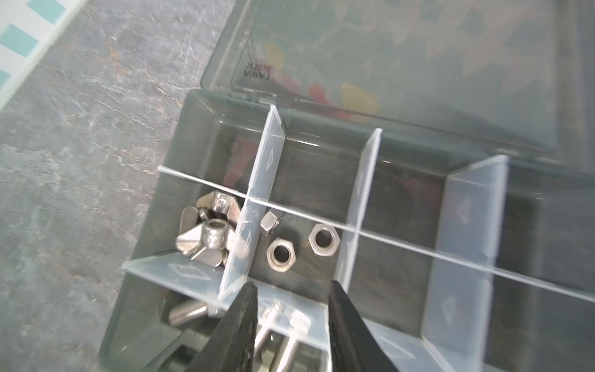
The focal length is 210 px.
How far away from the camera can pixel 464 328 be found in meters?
0.121

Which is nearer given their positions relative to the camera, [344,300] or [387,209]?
[344,300]

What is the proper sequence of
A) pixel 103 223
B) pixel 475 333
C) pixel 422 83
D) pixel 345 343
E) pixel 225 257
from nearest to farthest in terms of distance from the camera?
pixel 345 343
pixel 475 333
pixel 225 257
pixel 422 83
pixel 103 223

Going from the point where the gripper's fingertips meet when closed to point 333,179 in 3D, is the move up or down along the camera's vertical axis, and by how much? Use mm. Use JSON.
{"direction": "up", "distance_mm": 49}

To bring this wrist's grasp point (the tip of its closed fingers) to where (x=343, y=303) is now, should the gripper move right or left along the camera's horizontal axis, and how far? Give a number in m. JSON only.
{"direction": "right", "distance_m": 0.020}

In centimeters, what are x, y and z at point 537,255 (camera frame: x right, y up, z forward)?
(18.8, -5.6, 15.9)

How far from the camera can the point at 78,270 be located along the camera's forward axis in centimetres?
20.8

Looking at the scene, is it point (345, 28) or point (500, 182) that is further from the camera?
point (345, 28)

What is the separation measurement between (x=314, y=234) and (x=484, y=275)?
10.5cm

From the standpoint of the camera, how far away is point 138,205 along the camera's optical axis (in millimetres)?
211

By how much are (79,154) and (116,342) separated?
0.624ft

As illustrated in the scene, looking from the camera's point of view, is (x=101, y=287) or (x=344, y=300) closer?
(x=344, y=300)

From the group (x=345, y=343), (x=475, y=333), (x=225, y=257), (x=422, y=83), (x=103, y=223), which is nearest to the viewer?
(x=345, y=343)

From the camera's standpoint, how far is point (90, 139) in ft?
0.756

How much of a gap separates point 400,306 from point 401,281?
17mm

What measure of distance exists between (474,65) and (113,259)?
382mm

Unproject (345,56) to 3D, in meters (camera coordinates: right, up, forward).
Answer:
(0.053, 0.113, 0.205)

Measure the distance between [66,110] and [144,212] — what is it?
159 mm

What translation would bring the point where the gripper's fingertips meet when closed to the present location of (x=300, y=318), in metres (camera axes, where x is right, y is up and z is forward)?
(0.006, -0.037, 0.044)

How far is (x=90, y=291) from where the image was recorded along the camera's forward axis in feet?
0.664

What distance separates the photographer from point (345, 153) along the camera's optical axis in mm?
188

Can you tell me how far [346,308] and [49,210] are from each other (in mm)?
316

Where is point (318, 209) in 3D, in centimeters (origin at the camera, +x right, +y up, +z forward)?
(2.3, -2.6, 18.5)

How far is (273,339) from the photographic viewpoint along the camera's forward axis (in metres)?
0.168

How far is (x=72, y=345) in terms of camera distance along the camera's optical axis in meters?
0.196

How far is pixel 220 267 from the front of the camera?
0.183 metres

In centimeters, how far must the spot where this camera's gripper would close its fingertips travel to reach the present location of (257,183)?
7.5
